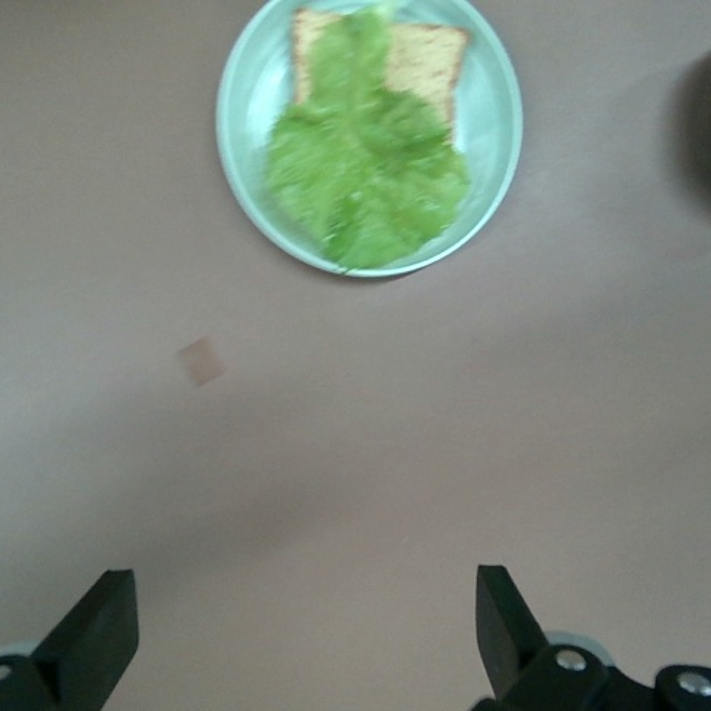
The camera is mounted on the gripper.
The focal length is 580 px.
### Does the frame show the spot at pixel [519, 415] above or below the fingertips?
The spot at pixel [519, 415] appears above the fingertips in the frame.

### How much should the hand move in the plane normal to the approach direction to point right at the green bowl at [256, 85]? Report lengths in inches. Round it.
It's 2 in left and 9 in up in the gripper's frame.

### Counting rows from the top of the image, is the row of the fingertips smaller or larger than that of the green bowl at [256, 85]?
The row number is larger for the fingertips.

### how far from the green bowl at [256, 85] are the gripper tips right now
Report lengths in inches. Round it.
The green bowl at [256, 85] is 13 in away.

